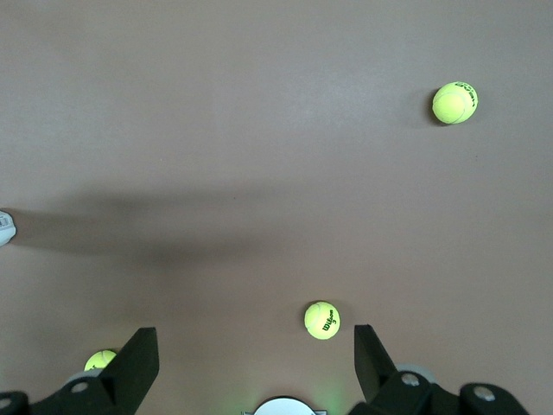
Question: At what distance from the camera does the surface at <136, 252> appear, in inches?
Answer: about 26.0 in

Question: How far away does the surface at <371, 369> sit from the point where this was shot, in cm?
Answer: about 12.2 cm

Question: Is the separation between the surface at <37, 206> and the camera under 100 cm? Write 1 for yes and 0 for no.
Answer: 1

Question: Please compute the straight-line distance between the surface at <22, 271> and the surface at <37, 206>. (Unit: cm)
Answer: about 14.7 cm

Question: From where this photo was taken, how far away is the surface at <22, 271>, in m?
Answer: about 0.677 m

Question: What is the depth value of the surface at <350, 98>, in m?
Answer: about 0.584 m

